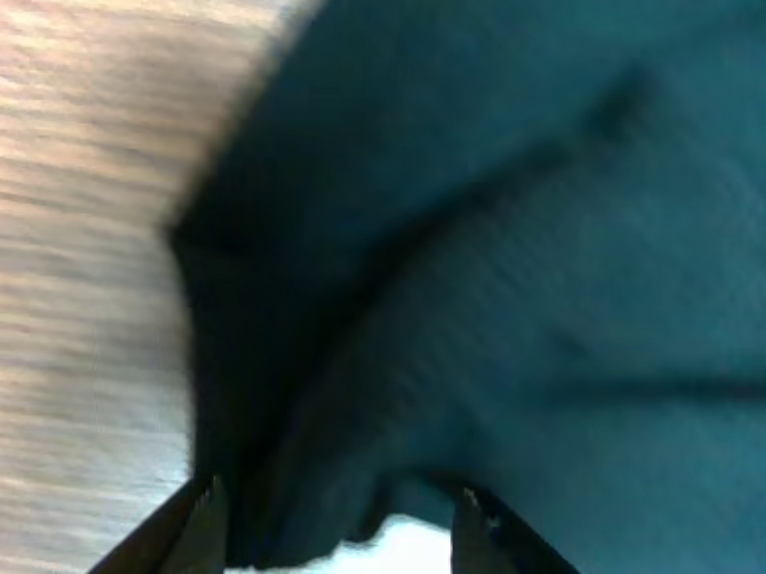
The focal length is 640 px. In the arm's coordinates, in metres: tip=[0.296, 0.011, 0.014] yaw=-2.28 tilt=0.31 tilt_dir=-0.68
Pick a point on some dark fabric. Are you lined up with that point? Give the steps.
Dark fabric: at (571, 234)
Where the gripper would land: (340, 453)
Offset right in the picture ~ 0.041 m
Offset up in the picture ~ 0.041 m
Picture right, in the arm's axes = (cos(yaw), sin(yaw)) = (cos(-2.28), sin(-2.28)) = (-0.651, -0.759)
Picture up, in the arm's axes = (-sin(yaw), cos(yaw)) = (0.759, -0.651)
Move = offset right * picture right + offset up * picture up = 0.041 * (-0.651, -0.759) + 0.041 * (0.759, -0.651) = (0.004, -0.058) m
New position = tip + move = (0.296, 0.011) + (0.004, -0.058) = (0.300, -0.047) m
Length of the move = sqrt(0.004**2 + (-0.058)**2) = 0.058 m
Lined up (within 0.02 m)? 0.058 >= 0.02, so no
